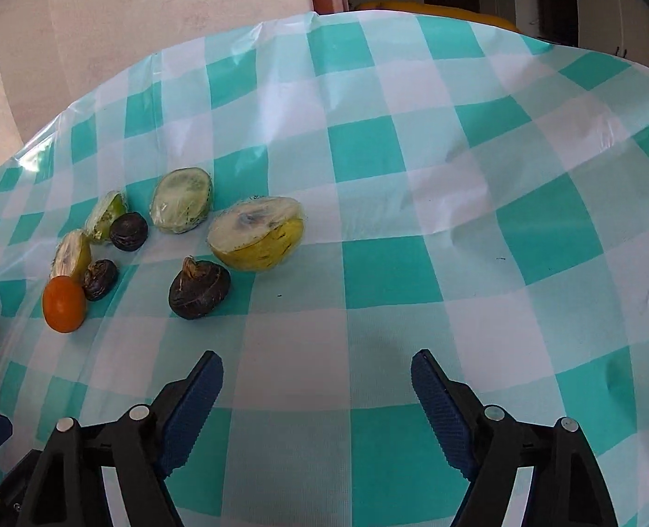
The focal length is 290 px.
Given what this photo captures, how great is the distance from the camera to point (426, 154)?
0.209 metres

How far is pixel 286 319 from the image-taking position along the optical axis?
15.7 cm

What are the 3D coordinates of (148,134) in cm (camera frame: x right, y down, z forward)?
(-19.0, -14.5, 24.8)

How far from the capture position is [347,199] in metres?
0.217

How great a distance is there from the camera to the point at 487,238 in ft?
0.532

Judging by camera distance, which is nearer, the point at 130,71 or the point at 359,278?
the point at 359,278

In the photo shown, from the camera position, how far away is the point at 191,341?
152mm

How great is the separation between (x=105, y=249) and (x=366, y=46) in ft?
1.080

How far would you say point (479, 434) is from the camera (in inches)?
2.38

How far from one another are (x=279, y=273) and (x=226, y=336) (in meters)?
0.052

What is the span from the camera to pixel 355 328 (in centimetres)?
14.8

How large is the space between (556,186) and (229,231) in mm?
201

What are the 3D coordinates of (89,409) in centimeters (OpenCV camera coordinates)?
(-15.1, 9.1, 11.8)

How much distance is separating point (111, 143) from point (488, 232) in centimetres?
38.7

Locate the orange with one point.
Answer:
[64,304]

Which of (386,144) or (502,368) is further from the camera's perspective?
(386,144)

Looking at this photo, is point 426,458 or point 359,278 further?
point 359,278

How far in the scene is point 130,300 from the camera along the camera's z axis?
0.595 ft
